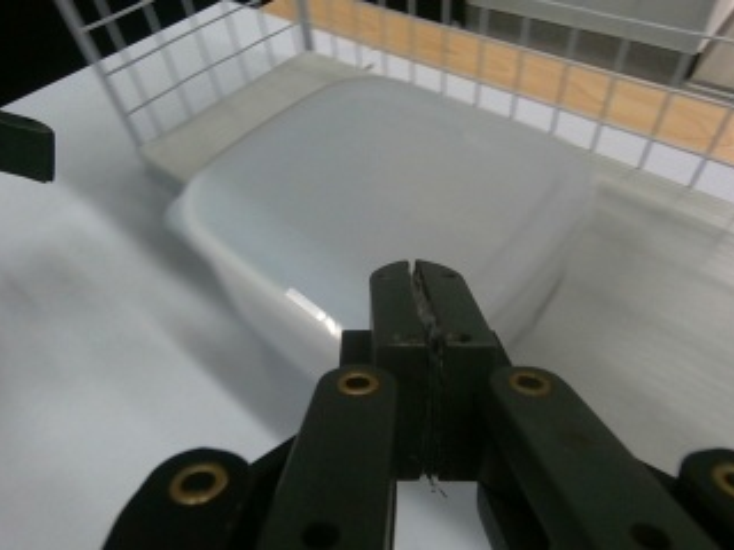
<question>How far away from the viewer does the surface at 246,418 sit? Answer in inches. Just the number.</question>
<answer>8.2</answer>
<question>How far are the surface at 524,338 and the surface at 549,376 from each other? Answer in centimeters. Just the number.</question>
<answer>13.0</answer>
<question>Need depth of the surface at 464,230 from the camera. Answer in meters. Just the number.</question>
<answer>0.173</answer>
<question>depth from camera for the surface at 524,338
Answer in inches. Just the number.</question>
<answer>7.8</answer>
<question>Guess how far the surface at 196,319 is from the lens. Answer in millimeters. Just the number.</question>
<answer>244</answer>
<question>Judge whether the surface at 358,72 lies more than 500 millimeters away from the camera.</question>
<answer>no</answer>
